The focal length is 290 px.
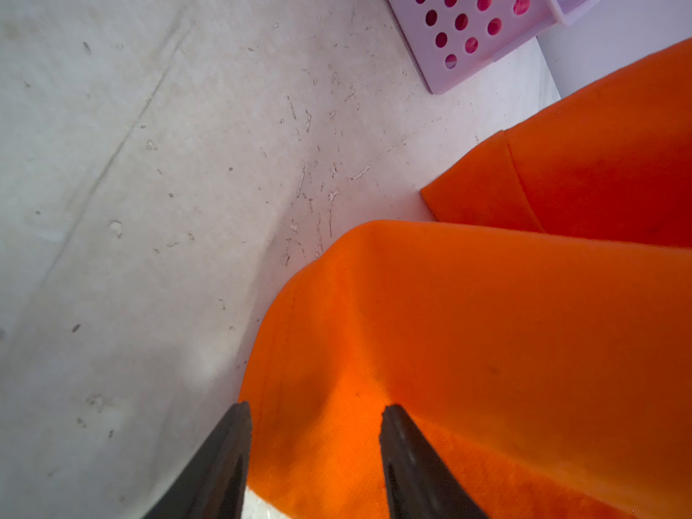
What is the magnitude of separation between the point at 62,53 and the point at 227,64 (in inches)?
2.41

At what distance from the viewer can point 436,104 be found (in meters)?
0.23

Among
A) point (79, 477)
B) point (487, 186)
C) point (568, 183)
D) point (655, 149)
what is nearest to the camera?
point (79, 477)

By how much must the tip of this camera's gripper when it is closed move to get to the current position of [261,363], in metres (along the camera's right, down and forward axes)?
(-0.026, -0.010, 0.021)

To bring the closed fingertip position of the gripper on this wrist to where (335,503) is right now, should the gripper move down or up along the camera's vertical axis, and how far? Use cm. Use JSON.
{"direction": "down", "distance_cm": 3.6}

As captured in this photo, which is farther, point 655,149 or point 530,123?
point 530,123

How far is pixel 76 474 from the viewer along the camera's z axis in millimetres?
82

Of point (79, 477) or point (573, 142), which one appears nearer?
point (79, 477)

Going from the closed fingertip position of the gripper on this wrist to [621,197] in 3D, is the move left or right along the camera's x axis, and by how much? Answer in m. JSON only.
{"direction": "right", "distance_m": 0.130}

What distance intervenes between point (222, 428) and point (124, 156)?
0.10m

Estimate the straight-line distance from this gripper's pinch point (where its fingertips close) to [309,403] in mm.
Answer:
15

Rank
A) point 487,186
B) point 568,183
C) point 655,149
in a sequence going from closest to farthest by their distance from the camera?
1. point 655,149
2. point 568,183
3. point 487,186

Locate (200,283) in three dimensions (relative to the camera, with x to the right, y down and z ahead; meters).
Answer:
(-0.058, 0.009, 0.111)

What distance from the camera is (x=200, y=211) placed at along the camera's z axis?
0.12 m

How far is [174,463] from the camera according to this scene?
0.10 metres

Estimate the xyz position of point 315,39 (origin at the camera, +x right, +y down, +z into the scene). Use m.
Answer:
(-0.018, -0.120, 0.167)

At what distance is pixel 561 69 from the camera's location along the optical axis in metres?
0.44

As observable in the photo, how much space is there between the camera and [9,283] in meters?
0.08

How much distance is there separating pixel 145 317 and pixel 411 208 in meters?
0.16

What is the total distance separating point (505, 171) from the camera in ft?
0.54

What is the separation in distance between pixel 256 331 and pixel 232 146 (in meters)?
0.08

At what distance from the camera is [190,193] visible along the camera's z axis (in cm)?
11.3

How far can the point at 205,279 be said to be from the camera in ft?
0.37

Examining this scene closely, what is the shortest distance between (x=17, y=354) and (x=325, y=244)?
0.386 ft

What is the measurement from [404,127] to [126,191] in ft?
0.56

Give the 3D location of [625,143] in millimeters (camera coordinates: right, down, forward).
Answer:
(118, -46, 134)

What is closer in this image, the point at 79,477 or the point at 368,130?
the point at 79,477
